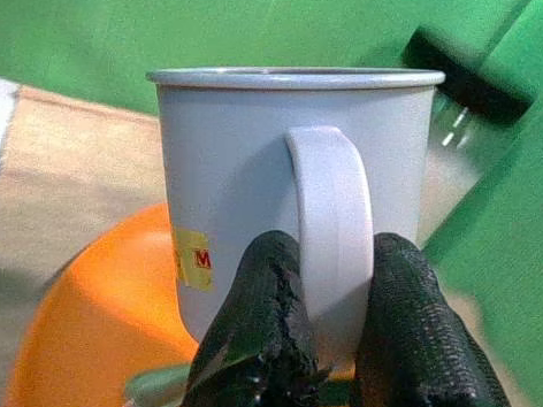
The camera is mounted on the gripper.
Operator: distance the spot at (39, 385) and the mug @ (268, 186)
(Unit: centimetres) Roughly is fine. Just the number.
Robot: 12
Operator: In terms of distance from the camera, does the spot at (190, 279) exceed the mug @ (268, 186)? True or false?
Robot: true
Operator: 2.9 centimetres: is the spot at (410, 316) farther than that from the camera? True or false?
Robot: true
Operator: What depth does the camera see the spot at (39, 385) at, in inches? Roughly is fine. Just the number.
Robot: 6
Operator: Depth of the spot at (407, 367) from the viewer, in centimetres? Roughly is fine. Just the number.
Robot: 6
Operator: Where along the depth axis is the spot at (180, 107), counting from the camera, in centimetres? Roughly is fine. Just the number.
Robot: 12
